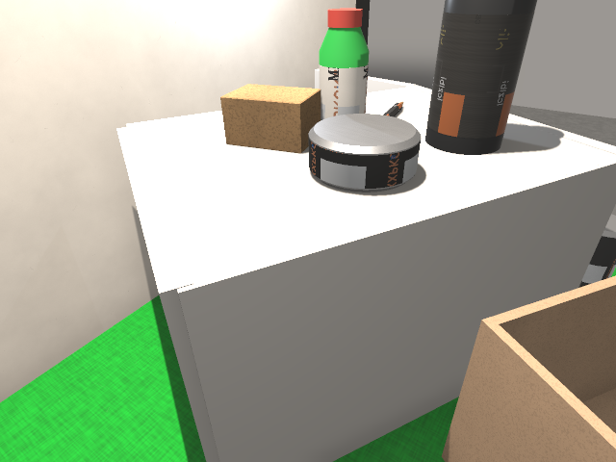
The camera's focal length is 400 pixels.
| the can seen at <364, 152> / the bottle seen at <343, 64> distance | 12.2 cm |
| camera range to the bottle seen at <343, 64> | 35.3 cm |
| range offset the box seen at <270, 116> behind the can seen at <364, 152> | 7.7 cm |
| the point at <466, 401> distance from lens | 31.0 cm |
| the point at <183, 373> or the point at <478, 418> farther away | the point at <478, 418> |
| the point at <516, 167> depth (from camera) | 32.5 cm |
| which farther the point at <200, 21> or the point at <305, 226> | the point at <200, 21> |
